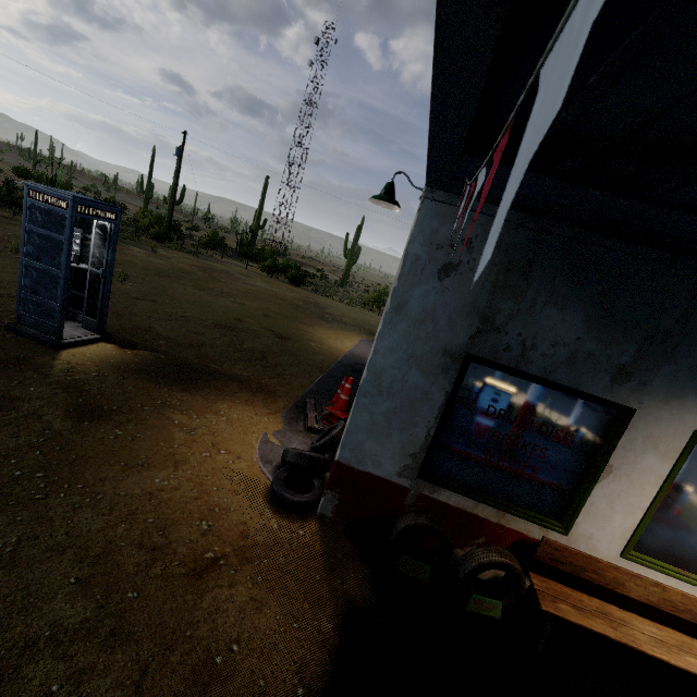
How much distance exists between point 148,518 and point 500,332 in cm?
410

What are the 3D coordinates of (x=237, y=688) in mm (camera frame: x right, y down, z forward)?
(-806, 2481, 2541)

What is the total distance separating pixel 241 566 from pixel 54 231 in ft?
20.7

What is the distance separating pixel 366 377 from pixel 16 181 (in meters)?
55.3

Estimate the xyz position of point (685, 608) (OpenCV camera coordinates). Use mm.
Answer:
(3483, 2684, 3602)

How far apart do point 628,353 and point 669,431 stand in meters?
0.91

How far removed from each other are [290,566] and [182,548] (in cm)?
109

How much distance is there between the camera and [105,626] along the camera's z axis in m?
2.62

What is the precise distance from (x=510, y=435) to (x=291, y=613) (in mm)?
2811

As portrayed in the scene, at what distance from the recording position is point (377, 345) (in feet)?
12.8

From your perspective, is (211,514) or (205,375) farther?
(205,375)

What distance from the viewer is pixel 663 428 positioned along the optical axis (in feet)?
11.5

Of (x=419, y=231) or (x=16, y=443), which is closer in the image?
(x=419, y=231)

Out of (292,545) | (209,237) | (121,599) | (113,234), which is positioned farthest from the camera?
(209,237)

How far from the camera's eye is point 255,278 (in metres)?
26.3

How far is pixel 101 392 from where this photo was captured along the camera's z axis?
217 inches

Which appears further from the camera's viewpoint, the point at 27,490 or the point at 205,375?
the point at 205,375

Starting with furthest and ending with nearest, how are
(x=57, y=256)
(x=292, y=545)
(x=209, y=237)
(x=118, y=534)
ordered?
(x=209, y=237) → (x=57, y=256) → (x=292, y=545) → (x=118, y=534)

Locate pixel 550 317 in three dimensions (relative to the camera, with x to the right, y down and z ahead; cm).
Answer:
(203, -31, 351)

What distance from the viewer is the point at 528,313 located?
3541 millimetres

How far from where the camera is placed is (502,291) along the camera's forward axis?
3551 mm

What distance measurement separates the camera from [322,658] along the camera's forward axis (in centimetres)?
291

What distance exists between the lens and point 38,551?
2.96 metres
